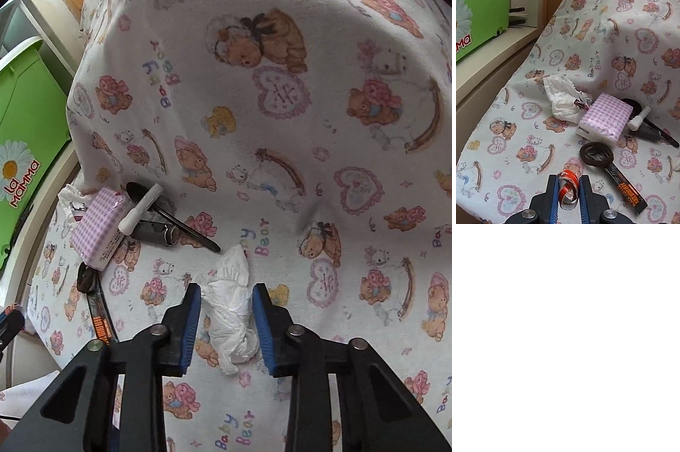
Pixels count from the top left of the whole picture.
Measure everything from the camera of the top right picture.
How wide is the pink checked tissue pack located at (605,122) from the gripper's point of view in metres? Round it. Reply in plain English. roughly 0.05 meters
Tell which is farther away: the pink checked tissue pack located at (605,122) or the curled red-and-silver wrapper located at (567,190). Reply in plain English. My answer is the pink checked tissue pack.
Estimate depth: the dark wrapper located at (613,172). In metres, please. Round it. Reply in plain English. The camera is 0.20 meters from the dark wrapper located at (613,172).
